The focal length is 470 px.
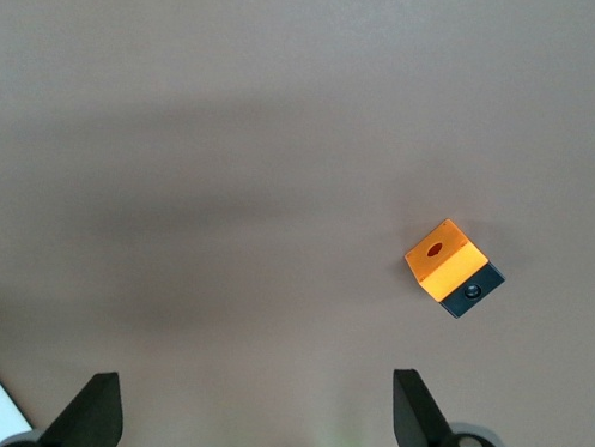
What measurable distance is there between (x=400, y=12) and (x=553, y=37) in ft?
0.547

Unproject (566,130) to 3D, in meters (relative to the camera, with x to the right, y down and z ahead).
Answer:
(0.305, -0.106, 0.524)

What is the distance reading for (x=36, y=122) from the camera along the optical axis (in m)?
0.517

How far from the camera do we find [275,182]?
21.43 inches

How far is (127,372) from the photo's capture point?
2.103 feet

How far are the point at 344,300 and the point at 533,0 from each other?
399mm

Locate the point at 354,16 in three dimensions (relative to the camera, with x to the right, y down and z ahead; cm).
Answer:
(6.0, -21.7, 47.9)

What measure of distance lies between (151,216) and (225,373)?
0.800 feet

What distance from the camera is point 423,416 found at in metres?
0.121

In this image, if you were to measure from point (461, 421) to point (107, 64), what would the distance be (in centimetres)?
66.2

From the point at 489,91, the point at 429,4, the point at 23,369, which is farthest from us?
the point at 23,369

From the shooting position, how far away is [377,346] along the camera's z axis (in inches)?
24.76

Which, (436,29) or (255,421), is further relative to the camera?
(255,421)

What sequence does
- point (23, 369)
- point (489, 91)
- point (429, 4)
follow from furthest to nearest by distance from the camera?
point (23, 369)
point (489, 91)
point (429, 4)

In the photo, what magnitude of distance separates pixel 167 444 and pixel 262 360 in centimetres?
21.0

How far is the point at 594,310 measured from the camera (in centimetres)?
61.0

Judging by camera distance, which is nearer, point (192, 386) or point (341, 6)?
point (341, 6)

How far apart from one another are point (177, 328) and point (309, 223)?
0.229 meters

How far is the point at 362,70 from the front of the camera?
19.63 inches

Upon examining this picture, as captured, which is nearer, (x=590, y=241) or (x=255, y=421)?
(x=590, y=241)

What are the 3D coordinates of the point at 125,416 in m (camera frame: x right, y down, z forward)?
(-0.249, 0.278, 0.669)

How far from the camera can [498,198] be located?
1.816 feet

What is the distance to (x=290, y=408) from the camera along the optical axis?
666 mm
